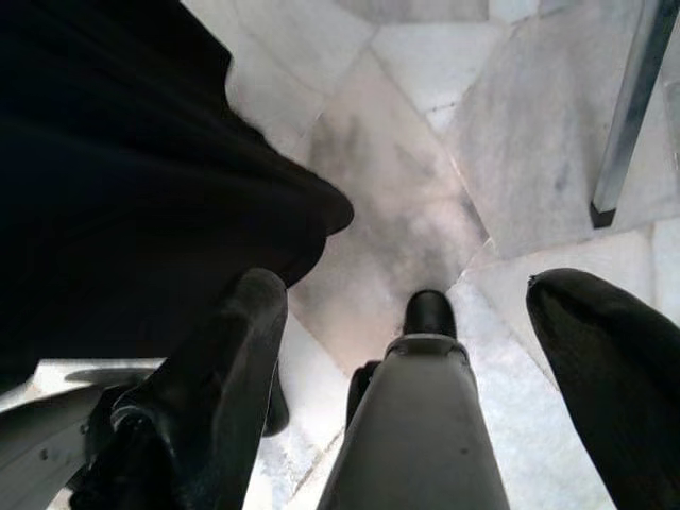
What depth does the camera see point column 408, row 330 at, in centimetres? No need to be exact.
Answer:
56cm
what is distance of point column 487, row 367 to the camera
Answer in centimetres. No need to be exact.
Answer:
59cm
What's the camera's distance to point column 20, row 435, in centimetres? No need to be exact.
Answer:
33cm
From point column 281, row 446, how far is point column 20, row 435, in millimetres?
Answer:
392mm
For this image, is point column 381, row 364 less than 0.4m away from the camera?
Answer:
yes
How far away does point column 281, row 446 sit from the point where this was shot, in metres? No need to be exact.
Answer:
0.66m
